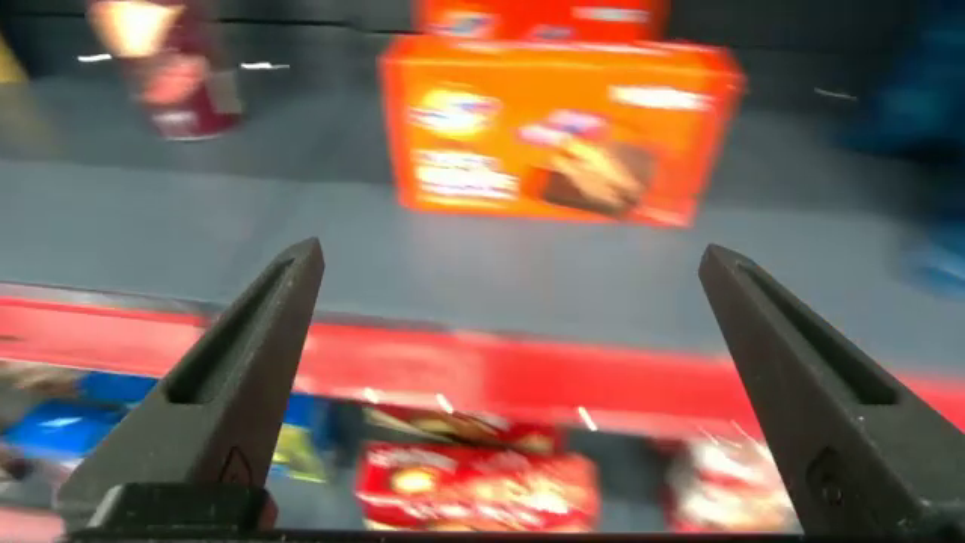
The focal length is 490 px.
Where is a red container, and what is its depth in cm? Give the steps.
Pixel: (153, 30)
Edge pixels: (130, 79), (213, 37)
Apparent span = sqrt((213 - 130)**2 + (79 - 37)**2) = 93 px
Physical span ~ 6.8 cm
Distance = focal length * physical span / apparent span = 490 * 6.8 / 93 = 35.8 cm
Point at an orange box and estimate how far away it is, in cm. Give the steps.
Pixel: (554, 130)
Edge pixels: (554, 217), (563, 43)
Apparent span = sqrt((563 - 554)**2 + (217 - 43)**2) = 174 px
Physical span ~ 10.8 cm
Distance = focal length * physical span / apparent span = 490 * 10.8 / 174 = 30.4 cm
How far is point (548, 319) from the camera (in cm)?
26.8
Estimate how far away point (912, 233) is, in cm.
32.6
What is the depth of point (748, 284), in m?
0.103
